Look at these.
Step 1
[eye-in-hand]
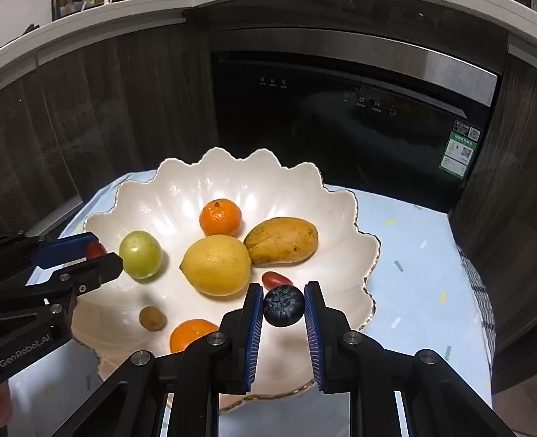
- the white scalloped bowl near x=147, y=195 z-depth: 28.0 centimeters
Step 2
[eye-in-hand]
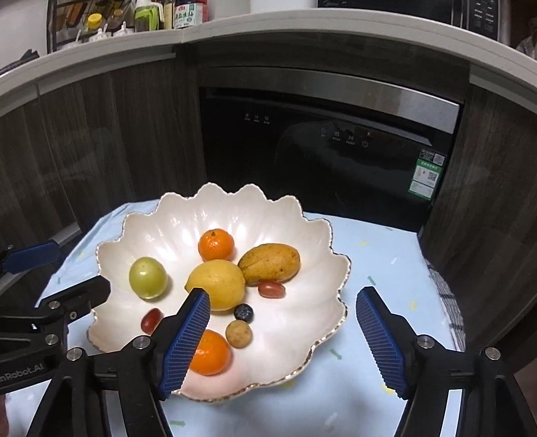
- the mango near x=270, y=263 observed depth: 28.3 centimeters
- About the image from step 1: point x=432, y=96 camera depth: 27.8 centimeters
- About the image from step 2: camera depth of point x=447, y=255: 39.6 centimeters
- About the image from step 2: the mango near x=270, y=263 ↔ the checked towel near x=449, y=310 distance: 24.2 centimeters
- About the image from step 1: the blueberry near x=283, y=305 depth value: 11.2 centimeters
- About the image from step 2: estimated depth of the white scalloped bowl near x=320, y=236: 29.1 centimeters
